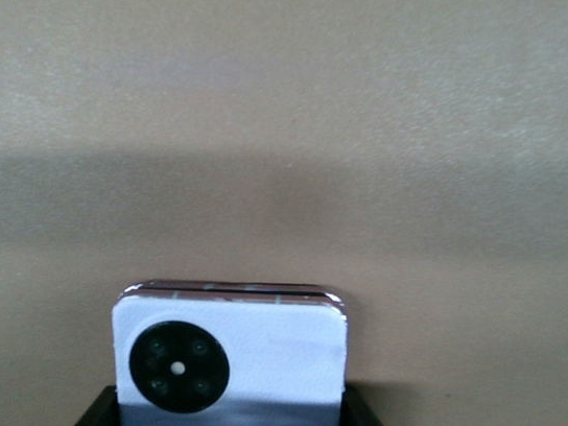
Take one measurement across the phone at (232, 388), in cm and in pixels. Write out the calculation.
Actual span ≈ 7.2 cm
Opposite edges: (117, 388), (342, 388)
Span in the image = 342 - 117 = 225 px
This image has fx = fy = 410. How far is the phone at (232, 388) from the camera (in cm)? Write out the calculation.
Depth = focal length * actual span / span in the image = 410 * 7.2 / 225 = 13.1 cm
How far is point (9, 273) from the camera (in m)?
0.141
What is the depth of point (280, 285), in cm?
13.4
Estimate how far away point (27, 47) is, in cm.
12.3
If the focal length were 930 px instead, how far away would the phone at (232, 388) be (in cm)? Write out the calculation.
Depth = focal length * actual span / span in the image = 930 * 7.2 / 225 = 29.8 cm
